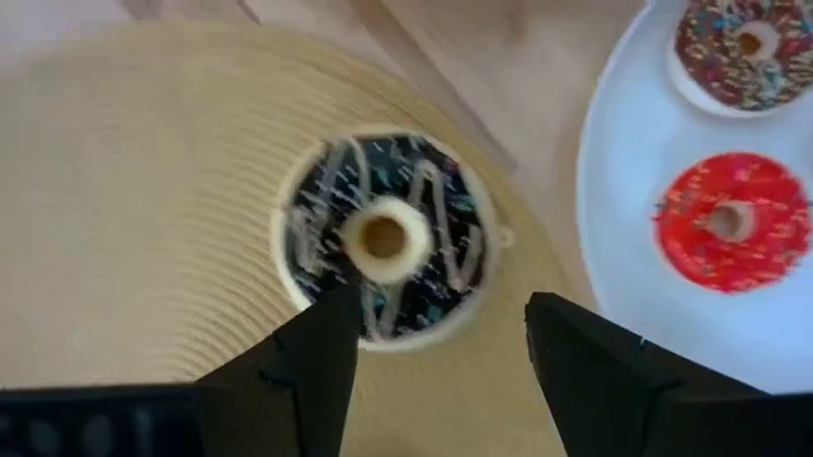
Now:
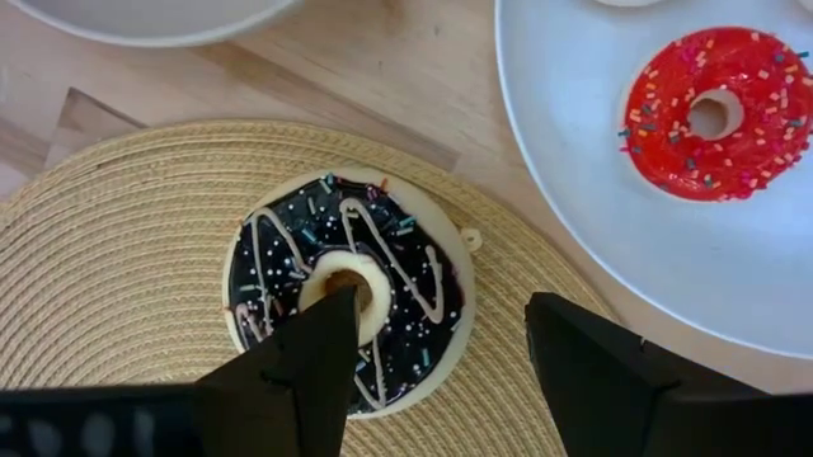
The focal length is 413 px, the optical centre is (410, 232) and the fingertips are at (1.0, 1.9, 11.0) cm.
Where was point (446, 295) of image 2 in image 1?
[474, 272]
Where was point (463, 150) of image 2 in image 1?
[524, 164]
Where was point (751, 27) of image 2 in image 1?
[788, 167]
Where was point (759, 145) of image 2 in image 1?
[755, 257]
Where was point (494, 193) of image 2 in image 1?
[534, 210]
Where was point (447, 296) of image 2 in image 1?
[474, 273]
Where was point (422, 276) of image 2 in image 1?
[460, 247]
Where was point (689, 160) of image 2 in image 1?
[701, 247]
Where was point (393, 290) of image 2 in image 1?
[433, 250]
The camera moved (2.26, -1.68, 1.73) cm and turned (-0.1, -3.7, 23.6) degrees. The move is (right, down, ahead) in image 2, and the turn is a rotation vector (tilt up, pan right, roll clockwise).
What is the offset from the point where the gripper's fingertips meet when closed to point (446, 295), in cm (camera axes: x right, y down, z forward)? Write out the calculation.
Match in image 1: (474, 272)
Lens distortion: small
Corrected for the turn = (474, 272) rotated by (0.1, 3.7, -23.6) degrees = (512, 237)
Shift in x = 512 - 446 = 66 px
Pixels from centre = 512 - 410 = 102 px
Depth = (focal length * move right - pixels from centre * move ahead) / shift = (413 * 2.26 - 102 * 1.73) / 66 = (933.38 - 176.46) / 66 = 756.92 / 66 = 11.5 cm
Right of the camera = (x - centre x) * depth / focal length = (446 - 410) * 11.5 / 413 = 1.0 cm
Down from the camera = (y - centre y) * depth / focal length = (295 - 232) * 11.5 / 413 = 1.8 cm
Offset = (right, down, depth) - fingertips = (1.0, 1.8, 11.5) - (1.0, 1.9, 11.0) = (0.0, -0.1, 0.5) cm
Between the fingers? maybe
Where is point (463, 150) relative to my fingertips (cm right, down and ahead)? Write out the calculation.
Match in image 1: (524, 164)
Lens distortion: small
Corrected for the turn = (524, 164) rotated by (0.1, 3.7, -23.6) degrees = (515, 116)
Shift in x = 515 - 463 = 52 px
Pixels from centre = 515 - 410 = 105 px
Depth = (focal length * move right - pixels from centre * move ahead) / shift = (413 * 2.26 - 105 * 1.73) / 52 = (933.38 - 181.65) / 52 = 751.73 / 52 = 14.5 cm
Right of the camera = (x - centre x) * depth / focal length = (463 - 410) * 14.5 / 413 = 1.9 cm
Down from the camera = (y - centre y) * depth / focal length = (150 - 232) * 14.5 / 413 = -2.9 cm
Offset = (right, down, depth) - fingertips = (1.9, -2.9, 14.5) - (1.0, 1.9, 11.0) = (0.9, -4.8, 3.5) cm
Between the fingers? no
